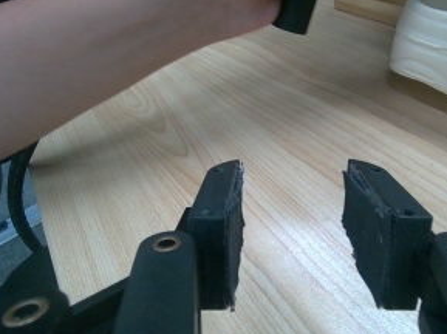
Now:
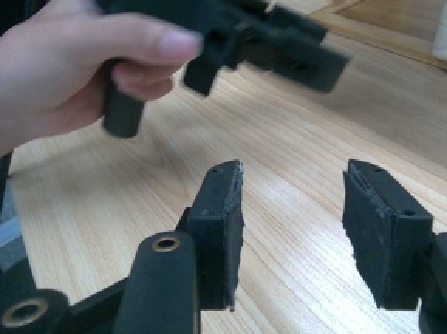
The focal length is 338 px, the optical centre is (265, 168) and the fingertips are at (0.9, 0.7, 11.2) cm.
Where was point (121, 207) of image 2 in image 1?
[141, 194]
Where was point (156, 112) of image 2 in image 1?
[174, 94]
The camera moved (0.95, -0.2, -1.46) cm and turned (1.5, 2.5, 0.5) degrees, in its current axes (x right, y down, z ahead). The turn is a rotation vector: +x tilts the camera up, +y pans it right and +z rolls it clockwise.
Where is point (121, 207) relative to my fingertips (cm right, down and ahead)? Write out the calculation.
In image 1: (141, 194)
Lens distortion: small
Without the rotation = (141, 194) rotated by (-1.5, -2.5, -0.5) degrees = (124, 205)
Shift in x = 124 - 121 = 3 px, too small to triangulate
Depth by eye ~ 22.9 cm
Right of the camera = (x - centre x) * depth / focal length = (121 - 265) * 22.9 / 338 = -9.8 cm
Down from the camera = (y - centre y) * depth / focal length = (207 - 168) * 22.9 / 338 = 2.6 cm
From the fingertips = (right, down, depth) - fingertips = (-9.8, 2.6, 22.9) - (0.9, 0.7, 11.2) = (-10.7, 1.9, 11.7) cm
Between the fingers? no
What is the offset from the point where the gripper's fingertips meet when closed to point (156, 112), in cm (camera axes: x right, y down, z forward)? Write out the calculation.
In image 1: (174, 94)
Lens distortion: small
Without the rotation = (174, 94) rotated by (-1.5, -2.5, -0.5) degrees = (158, 103)
Shift in y = 103 - 112 = -9 px, too small to triangulate
Depth by eye ~ 30.4 cm
Right of the camera = (x - centre x) * depth / focal length = (156 - 265) * 30.4 / 338 = -9.8 cm
Down from the camera = (y - centre y) * depth / focal length = (112 - 168) * 30.4 / 338 = -5.0 cm
From the fingertips = (right, down, depth) - fingertips = (-9.8, -5.0, 30.4) - (0.9, 0.7, 11.2) = (-10.7, -5.7, 19.2) cm
Between the fingers? no
